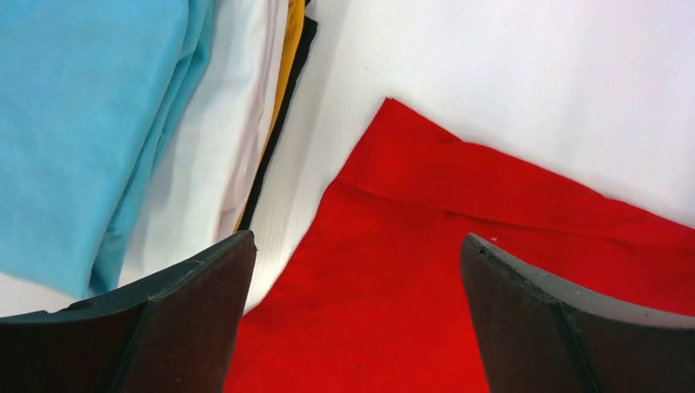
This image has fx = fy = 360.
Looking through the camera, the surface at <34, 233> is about 0.195 meters away.
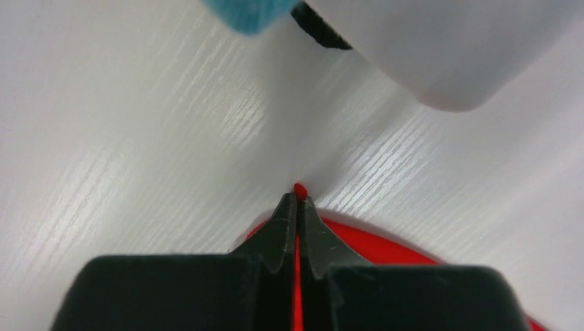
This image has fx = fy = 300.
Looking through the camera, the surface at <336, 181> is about 0.145 meters away.
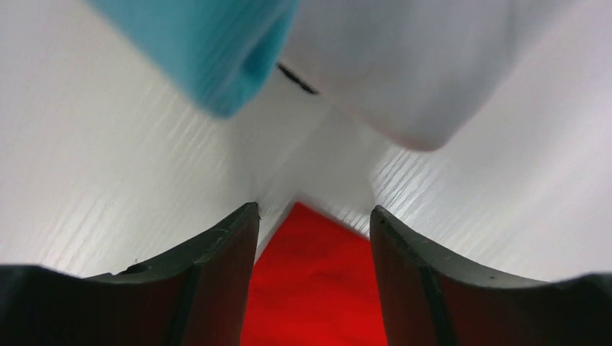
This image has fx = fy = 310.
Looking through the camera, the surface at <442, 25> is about 0.063 meters away.
